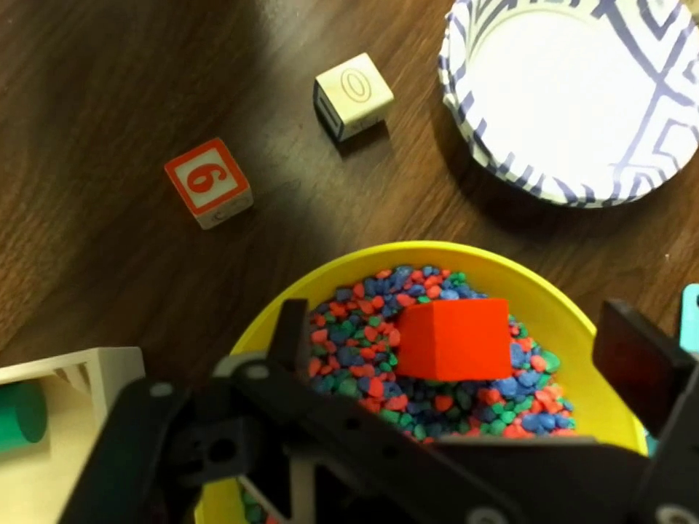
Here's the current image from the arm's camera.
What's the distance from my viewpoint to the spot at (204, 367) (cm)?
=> 27.0 cm
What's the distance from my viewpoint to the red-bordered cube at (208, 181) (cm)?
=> 25.4 cm
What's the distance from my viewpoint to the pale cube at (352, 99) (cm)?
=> 27.0 cm
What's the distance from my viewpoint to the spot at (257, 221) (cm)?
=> 28.4 cm
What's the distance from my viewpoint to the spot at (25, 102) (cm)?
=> 28.1 cm
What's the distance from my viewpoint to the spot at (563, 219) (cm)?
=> 30.4 cm
